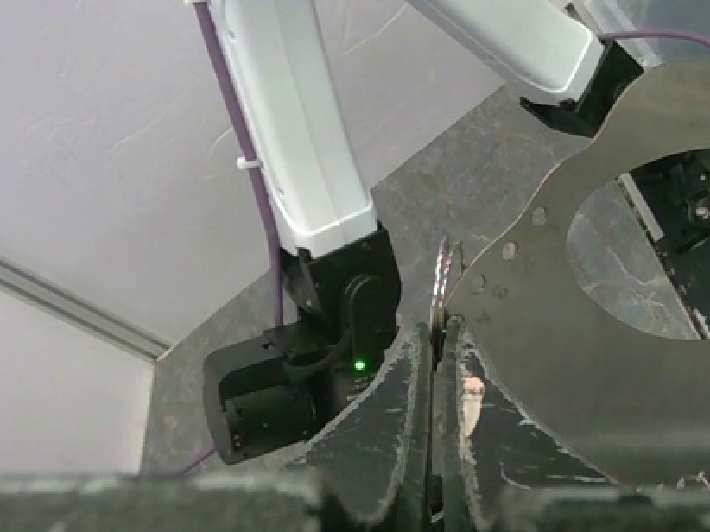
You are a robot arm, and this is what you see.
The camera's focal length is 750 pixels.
Does the gap between the lens and the surface at (285, 242) exceed 28 inches?
Answer:
No
Does the camera see the surface at (619, 277) from a shorter distance than the surface at (21, 116)?
Answer:
Yes
distance camera the surface at (272, 334)
Answer in inches.
Answer:
It's about 19.6 inches away.
Does the surface at (275, 133) lie farther from the camera than the surface at (152, 90)?
Answer:
No
For the log: distance between the surface at (275, 133) and the surface at (327, 180), in inches?
Answer:
Straight line: 1.6 inches.
Tell me the distance between the surface at (152, 90) and the surface at (21, 116). Answer in inches.
Answer:
6.1 inches or so.
Tell me the distance from the viewpoint to the surface at (327, 180). Answer in inches.
Answer:
Around 17.5 inches.
